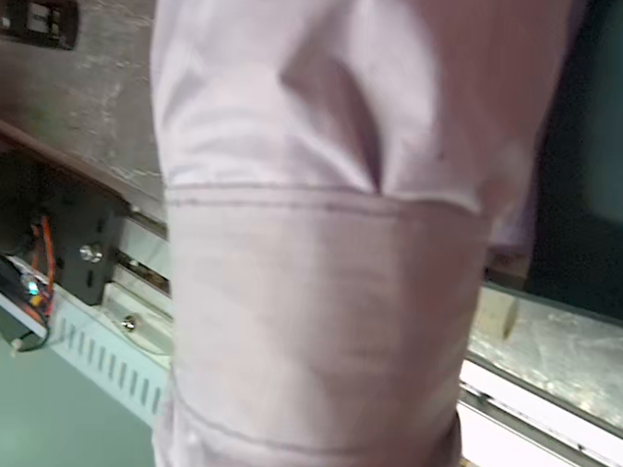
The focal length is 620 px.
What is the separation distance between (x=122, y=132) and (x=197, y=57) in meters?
0.339

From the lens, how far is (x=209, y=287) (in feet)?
0.246

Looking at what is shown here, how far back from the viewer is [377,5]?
0.066 metres

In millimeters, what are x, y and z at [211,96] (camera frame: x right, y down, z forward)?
(-11, -14, 71)

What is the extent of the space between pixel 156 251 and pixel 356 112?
327 millimetres

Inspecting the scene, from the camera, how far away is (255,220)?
2.81 inches

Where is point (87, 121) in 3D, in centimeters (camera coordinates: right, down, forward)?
(-14.7, -6.7, 41.1)

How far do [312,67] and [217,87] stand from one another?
11 millimetres

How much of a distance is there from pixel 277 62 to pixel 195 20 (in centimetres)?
1.2

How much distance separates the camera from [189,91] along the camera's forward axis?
0.073 m

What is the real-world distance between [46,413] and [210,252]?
1.407ft

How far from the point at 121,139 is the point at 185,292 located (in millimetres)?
336

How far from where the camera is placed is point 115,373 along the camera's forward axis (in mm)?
398

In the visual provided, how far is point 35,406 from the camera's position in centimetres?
45.2

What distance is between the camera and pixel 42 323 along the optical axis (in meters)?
0.440

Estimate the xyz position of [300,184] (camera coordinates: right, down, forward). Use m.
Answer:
(-0.001, -0.005, 0.070)

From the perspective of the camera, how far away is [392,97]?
0.224ft

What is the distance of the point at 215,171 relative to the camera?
7.3cm
